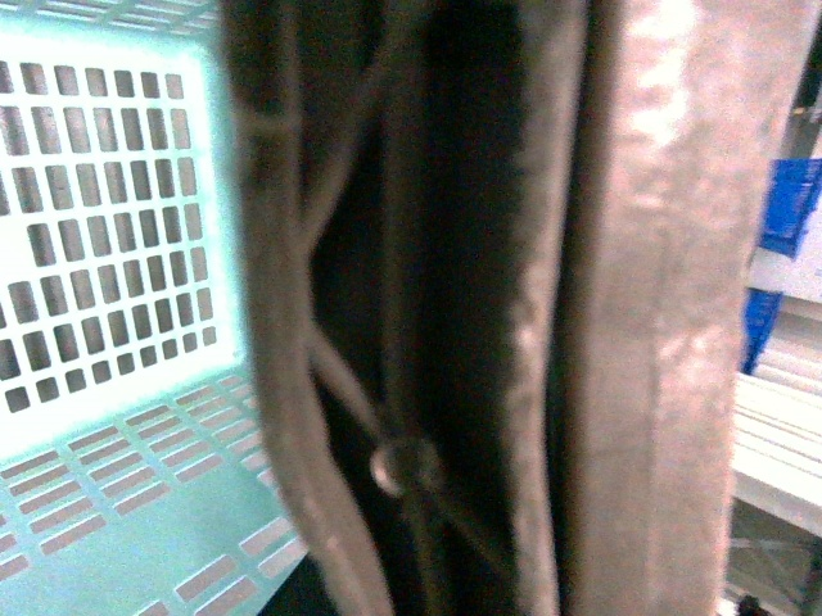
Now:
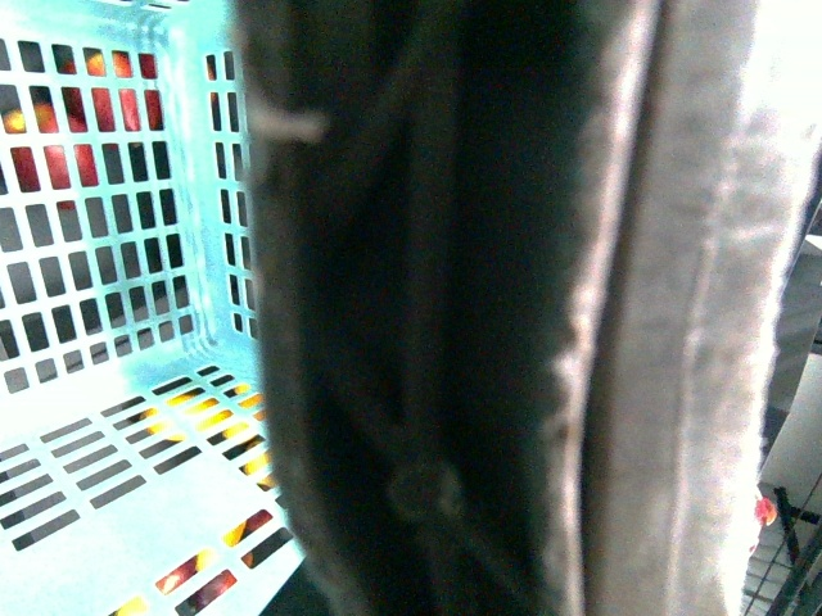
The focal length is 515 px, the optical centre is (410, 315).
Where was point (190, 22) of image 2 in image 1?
out of view
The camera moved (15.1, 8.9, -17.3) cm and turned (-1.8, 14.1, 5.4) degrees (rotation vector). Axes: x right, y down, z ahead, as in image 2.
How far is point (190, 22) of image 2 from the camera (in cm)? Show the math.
Same point in image 1: out of view, so can't triangulate
Depth by eye: about 27.4 cm
